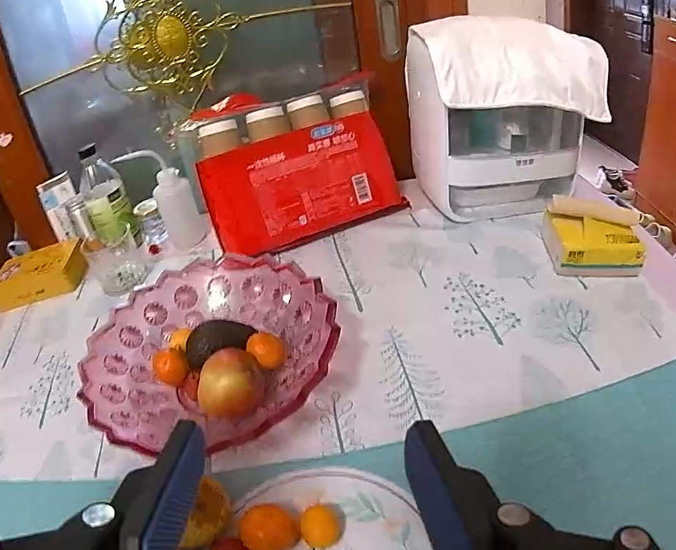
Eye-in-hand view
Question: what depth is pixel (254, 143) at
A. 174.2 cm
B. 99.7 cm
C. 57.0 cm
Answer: C

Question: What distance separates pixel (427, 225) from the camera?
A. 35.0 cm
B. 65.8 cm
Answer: B

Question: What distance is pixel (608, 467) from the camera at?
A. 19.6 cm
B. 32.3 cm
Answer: B

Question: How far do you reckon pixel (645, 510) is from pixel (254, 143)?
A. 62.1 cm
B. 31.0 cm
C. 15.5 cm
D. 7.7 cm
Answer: A

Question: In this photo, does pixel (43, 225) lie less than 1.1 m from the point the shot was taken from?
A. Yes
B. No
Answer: A

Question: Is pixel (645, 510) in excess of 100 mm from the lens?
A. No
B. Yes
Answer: B

